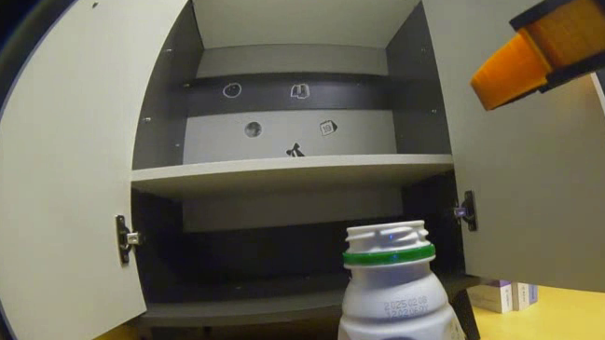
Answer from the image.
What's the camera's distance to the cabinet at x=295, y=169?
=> About 37.8 cm from the camera.
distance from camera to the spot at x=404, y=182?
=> Roughly 53.7 cm.
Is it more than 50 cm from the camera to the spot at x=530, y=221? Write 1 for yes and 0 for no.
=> 0
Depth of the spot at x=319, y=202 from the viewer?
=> Depth: 63.1 cm.
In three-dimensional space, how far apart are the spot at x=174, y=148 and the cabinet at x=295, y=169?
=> Approximately 36.8 cm.
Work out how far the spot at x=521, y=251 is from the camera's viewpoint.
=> 24.9 cm.
